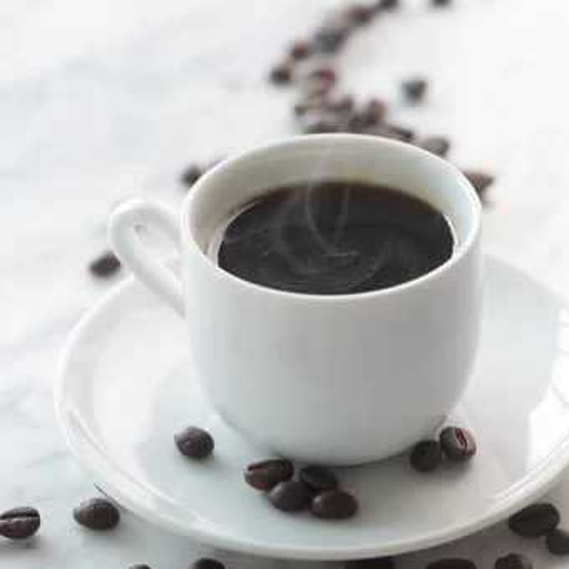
**Question:** From this vantage point, how far off is the white saucer (millimeters)? Use a full sentence.
**Answer:** Judging by eye, the white saucer is 454 millimeters from the camera.

**Question:** From this vantage point, how far off is pixel [445, 143] (millimeters)? Use a full sentence.
**Answer:** The depth of pixel [445, 143] is 617 millimeters.

**Question:** Compute the depth of the pile of coffee beans at [302, 489] in camera coordinates. (in millimeters) Use a full sentence.
**Answer:** In camera coordinates, the pile of coffee beans at [302, 489] has a depth of 446 millimeters.

**Question:** Using depth, how far is the pile of coffee beans at [302, 489] from the white saucer at [397, 499] (millimeters)? Use a full sentence.
**Answer:** The 3D distance between the pile of coffee beans at [302, 489] and the white saucer at [397, 499] comes to 22 millimeters.

**Question:** is the black coffee at [333, 238] further away than 810 millimeters from cam
Write 1 for yes and 0 for no.
**Answer:** 0

**Question:** Is the white ceramic cup nearer than 200 millimeters to the camera or not? Write 1 for yes and 0 for no.
**Answer:** 0

**Question:** Tell me if pixel [148, 429] is beyond 1000 millimeters from the camera. Write 1 for yes and 0 for no.
**Answer:** 0

**Question:** The cup rim at [328, 144] and the black coffee at [333, 238]: distance (millimeters)? Use a full sentence.
**Answer:** The actual distance between the cup rim at [328, 144] and the black coffee at [333, 238] is close to 26 millimeters.

